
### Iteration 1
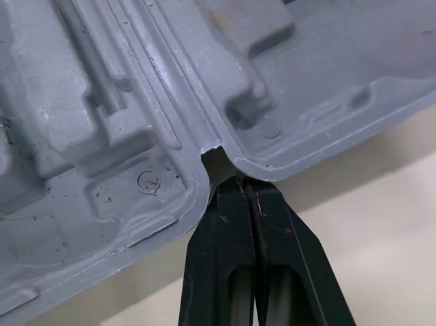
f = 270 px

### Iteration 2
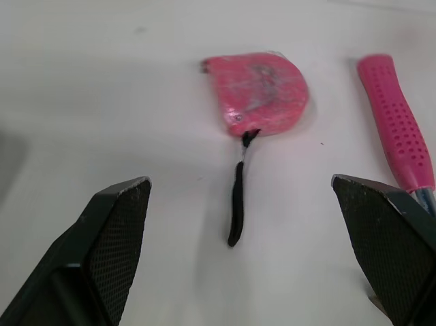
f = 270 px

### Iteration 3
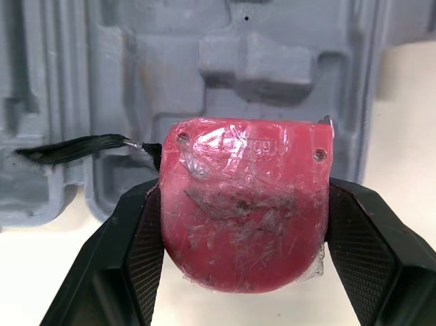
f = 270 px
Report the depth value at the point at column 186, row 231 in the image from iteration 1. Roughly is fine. 3 inches

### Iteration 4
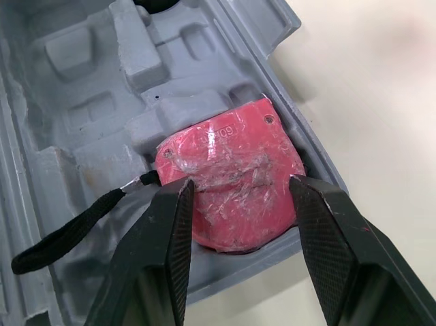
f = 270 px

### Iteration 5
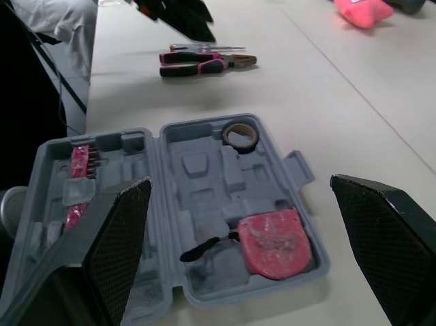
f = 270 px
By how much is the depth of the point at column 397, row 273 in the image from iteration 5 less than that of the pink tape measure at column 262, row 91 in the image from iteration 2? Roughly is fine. 4 inches

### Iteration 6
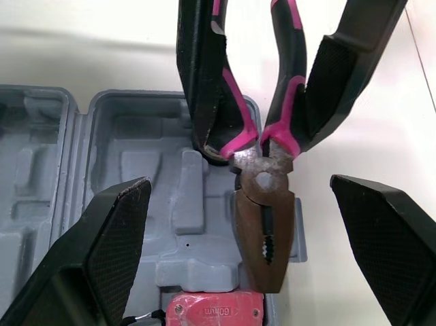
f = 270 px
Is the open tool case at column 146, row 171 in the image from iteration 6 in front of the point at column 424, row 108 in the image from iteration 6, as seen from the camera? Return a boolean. true
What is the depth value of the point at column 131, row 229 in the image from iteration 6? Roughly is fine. 3 inches
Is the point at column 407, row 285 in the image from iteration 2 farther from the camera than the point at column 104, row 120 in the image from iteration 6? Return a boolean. false
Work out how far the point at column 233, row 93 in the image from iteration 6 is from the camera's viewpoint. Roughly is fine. 5 inches
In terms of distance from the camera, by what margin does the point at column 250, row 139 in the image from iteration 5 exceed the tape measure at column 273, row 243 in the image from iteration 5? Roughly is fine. 4 inches
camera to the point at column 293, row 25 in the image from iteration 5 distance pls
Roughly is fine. 21 inches
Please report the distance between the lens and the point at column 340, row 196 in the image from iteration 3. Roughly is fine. 3 inches
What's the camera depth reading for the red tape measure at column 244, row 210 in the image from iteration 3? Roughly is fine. 3 inches
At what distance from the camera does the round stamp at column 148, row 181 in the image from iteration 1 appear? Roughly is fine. 4 inches
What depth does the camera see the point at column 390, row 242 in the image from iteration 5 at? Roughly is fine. 3 inches
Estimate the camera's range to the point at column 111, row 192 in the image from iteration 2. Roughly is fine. 3 inches
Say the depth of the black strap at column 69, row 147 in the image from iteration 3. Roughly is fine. 4 inches
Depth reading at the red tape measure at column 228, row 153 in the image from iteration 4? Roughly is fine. 4 inches
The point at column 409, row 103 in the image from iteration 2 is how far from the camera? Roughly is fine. 8 inches
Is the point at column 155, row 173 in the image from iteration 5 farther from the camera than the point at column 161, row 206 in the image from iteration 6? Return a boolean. true
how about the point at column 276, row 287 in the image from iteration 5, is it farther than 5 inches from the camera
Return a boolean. true
